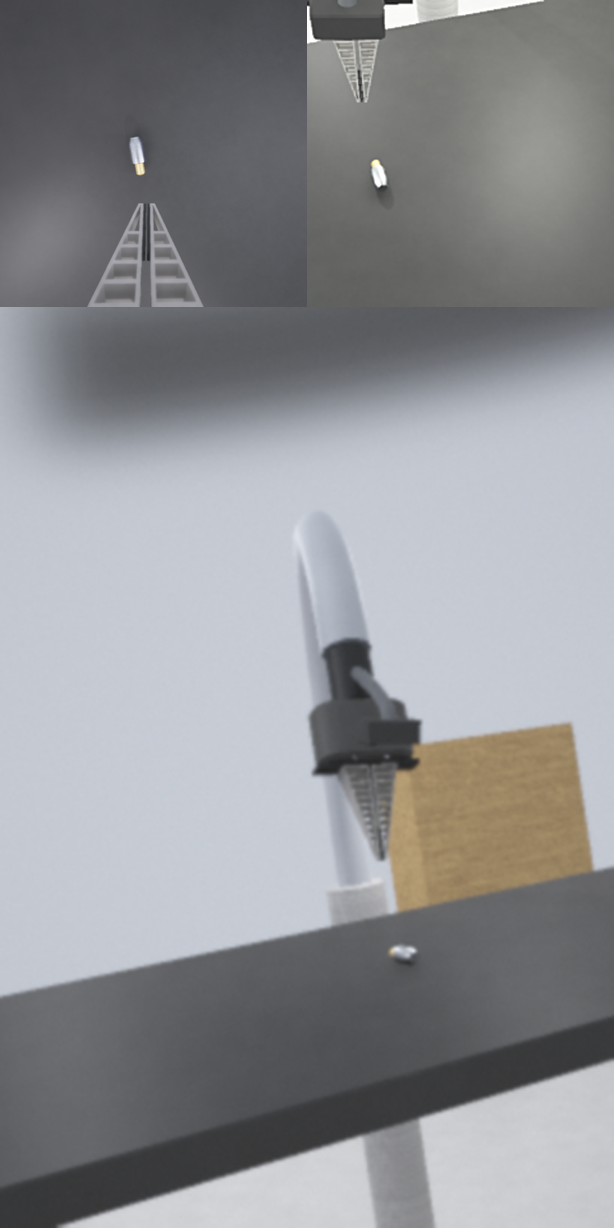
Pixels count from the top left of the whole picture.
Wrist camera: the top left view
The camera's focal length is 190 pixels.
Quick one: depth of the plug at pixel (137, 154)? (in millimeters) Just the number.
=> 196
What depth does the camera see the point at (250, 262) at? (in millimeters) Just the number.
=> 249
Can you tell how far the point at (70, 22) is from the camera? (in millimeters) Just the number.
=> 186
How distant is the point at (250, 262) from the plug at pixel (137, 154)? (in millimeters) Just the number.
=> 207
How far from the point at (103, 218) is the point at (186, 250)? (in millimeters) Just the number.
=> 109
